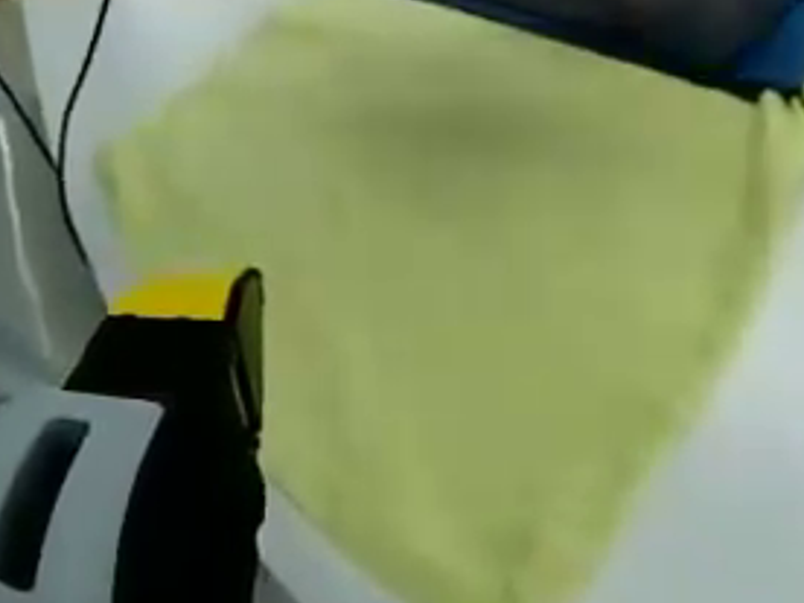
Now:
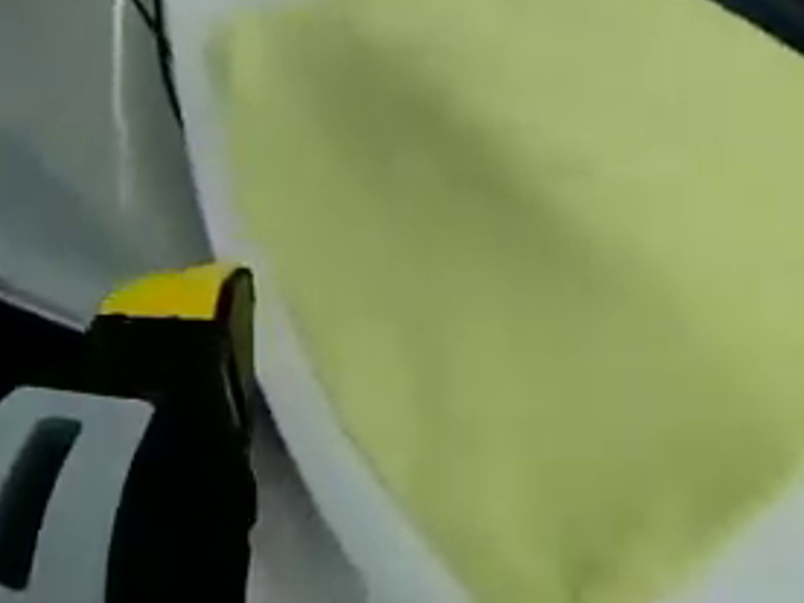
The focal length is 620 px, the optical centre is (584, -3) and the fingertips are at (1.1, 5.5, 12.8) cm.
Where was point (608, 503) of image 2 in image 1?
[513, 489]
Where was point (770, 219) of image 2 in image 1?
[605, 202]
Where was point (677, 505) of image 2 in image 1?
[579, 480]
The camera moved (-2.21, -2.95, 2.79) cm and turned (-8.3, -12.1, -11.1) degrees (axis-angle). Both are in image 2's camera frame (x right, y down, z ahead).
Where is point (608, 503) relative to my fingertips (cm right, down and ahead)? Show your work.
Same point in image 1: (513, 489)
Lens distortion: too large to triangulate
Depth by eye ≈ 13.9 cm
Right of the camera ≈ 0.7 cm
Down from the camera ≈ 15.1 cm
Offset = (right, down, depth) − fingertips = (0.7, 15.1, 13.9) − (1.1, 5.5, 12.8) = (-0.4, 9.6, 1.1) cm
Would closing now pinch that exact spot? no
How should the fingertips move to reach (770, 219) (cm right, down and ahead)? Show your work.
Same point in image 1: (605, 202)
Lens distortion: too large to triangulate
Depth by eye ≈ 20.6 cm
Right of the camera ≈ 6.7 cm
Down from the camera ≈ 8.0 cm
Offset = (right, down, depth) − fingertips = (6.7, 8.0, 20.6) − (1.1, 5.5, 12.8) = (5.6, 2.5, 7.8) cm
Would closing now pinch that exact spot? no
